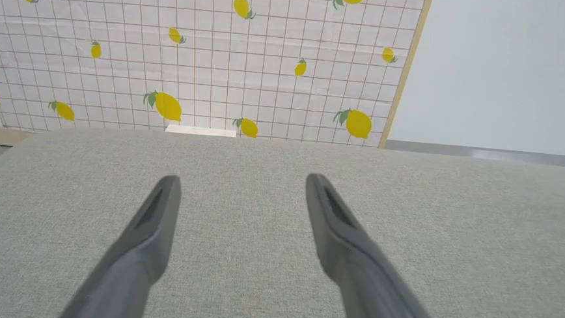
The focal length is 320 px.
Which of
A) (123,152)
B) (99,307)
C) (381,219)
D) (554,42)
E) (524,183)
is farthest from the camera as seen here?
(554,42)

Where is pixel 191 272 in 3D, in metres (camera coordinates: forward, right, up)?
(0.249, -0.074, -0.092)

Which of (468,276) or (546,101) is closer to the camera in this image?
(468,276)

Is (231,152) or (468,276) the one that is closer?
(468,276)

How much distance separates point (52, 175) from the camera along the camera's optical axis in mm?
338

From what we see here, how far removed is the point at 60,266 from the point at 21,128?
1.033 metres

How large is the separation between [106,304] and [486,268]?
337 millimetres

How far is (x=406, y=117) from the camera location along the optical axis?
1.237 metres

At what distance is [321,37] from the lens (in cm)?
90.2

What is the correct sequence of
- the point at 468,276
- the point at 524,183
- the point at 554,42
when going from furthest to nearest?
the point at 554,42 > the point at 524,183 > the point at 468,276

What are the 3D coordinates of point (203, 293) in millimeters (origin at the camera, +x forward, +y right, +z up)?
(235, -60, -103)

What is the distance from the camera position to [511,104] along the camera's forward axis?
124.6 centimetres

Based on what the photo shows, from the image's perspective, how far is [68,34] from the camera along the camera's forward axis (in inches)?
32.34

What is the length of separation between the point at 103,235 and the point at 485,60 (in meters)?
1.281

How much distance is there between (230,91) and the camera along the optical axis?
95.3 centimetres

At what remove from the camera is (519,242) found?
35.0 cm

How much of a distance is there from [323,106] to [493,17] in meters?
0.611

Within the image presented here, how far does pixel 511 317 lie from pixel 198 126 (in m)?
0.884

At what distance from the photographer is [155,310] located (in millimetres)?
216

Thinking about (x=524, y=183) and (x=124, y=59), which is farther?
(x=124, y=59)

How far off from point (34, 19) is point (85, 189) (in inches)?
31.60

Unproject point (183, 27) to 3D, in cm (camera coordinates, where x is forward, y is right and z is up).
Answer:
(84.7, -27.4, 36.7)

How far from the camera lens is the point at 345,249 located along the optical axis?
0.082m
